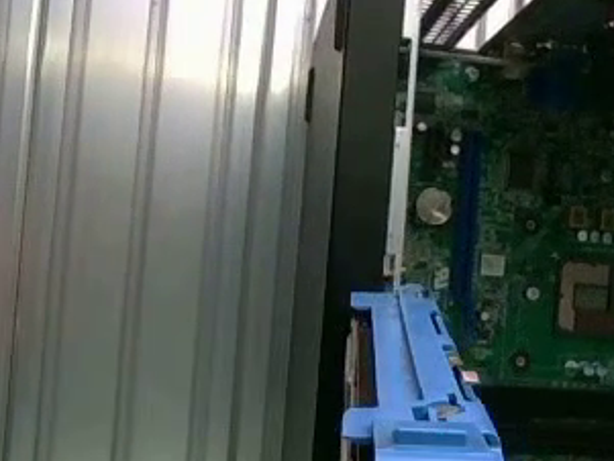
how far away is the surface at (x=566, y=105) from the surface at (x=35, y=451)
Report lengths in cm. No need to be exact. 34 centimeters
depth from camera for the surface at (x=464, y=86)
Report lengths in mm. 439 millimeters
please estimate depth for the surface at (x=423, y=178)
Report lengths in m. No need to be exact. 0.43 meters
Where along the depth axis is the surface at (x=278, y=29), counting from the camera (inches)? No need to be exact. 18 inches
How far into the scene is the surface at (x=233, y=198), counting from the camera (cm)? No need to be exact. 45 centimeters
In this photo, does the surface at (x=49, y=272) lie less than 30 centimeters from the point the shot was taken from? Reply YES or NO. NO
